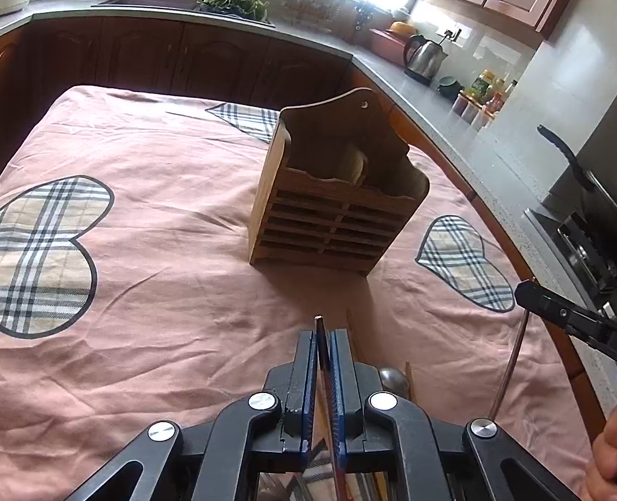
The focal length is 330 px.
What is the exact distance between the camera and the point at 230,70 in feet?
3.848

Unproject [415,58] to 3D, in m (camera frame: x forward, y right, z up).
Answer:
(1.314, 0.503, 0.922)

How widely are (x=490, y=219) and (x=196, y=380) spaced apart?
63.0 centimetres

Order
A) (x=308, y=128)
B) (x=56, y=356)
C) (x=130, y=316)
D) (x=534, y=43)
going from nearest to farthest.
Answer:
(x=56, y=356), (x=130, y=316), (x=308, y=128), (x=534, y=43)

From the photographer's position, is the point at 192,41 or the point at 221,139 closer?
the point at 221,139

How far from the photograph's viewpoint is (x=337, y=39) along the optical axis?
138.2cm

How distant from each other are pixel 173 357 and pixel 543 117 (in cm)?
108.8

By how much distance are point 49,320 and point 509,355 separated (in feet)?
1.661

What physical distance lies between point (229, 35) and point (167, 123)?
2.885ft

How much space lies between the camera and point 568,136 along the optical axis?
0.671 meters

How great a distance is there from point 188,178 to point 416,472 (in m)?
0.394

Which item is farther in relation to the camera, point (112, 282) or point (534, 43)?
point (534, 43)

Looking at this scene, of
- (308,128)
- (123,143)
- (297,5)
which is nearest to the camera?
(308,128)

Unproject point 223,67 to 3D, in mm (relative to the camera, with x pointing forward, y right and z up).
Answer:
(1154, -353, 747)

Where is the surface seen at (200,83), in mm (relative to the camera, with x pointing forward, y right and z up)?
(1180, -454, 694)

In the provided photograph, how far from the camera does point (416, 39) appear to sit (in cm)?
127.1

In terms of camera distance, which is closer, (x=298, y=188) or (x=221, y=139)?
(x=298, y=188)

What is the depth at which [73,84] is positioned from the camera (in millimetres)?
977

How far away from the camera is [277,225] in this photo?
298 mm

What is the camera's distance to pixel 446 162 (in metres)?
0.743

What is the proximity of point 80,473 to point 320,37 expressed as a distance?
1611 mm

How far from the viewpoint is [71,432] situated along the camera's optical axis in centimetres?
15.6

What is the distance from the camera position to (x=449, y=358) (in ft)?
1.076
